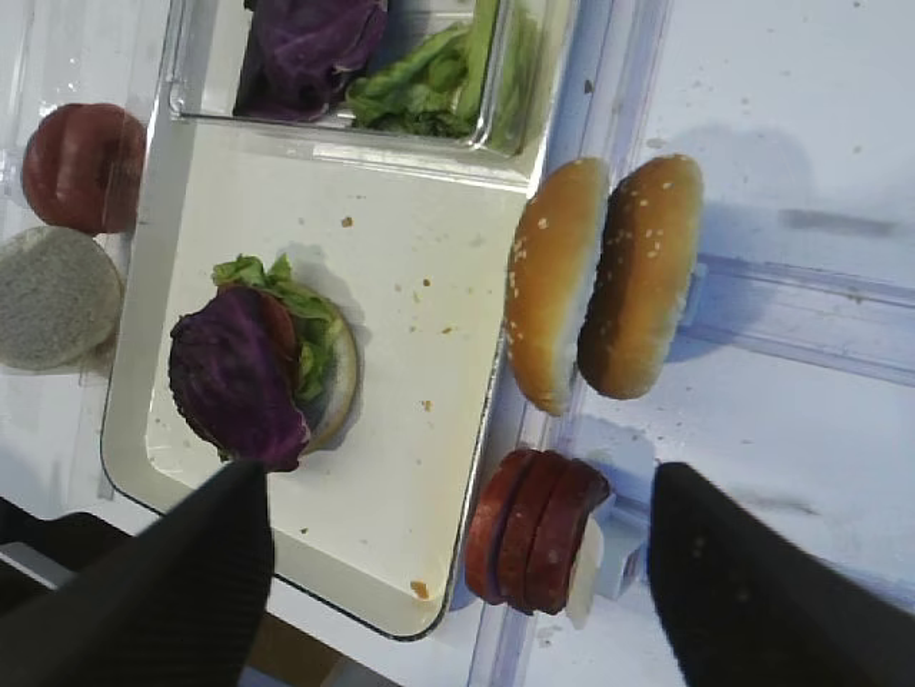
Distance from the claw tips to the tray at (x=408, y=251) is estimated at 25.1 centimeters.
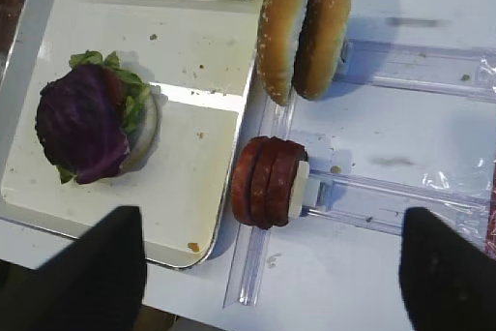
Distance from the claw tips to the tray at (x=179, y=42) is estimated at 34.0 centimeters.
